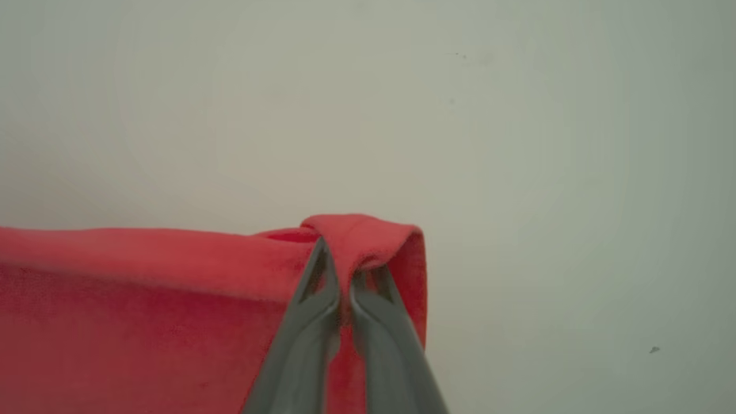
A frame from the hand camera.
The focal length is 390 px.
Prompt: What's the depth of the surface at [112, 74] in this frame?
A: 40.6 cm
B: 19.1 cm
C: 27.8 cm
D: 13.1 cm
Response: C

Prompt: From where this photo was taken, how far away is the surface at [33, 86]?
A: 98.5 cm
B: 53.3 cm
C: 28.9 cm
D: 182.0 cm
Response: C

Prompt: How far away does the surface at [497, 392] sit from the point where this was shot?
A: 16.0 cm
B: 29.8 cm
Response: B

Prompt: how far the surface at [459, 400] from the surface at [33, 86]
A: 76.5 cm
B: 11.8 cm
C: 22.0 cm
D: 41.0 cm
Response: D

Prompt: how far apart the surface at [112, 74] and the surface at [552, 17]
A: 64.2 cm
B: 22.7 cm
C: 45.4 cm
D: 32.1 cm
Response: D

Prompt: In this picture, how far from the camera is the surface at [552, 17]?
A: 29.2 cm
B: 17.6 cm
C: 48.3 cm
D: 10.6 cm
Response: A

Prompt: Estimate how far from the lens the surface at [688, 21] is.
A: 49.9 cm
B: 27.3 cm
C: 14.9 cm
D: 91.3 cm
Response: B

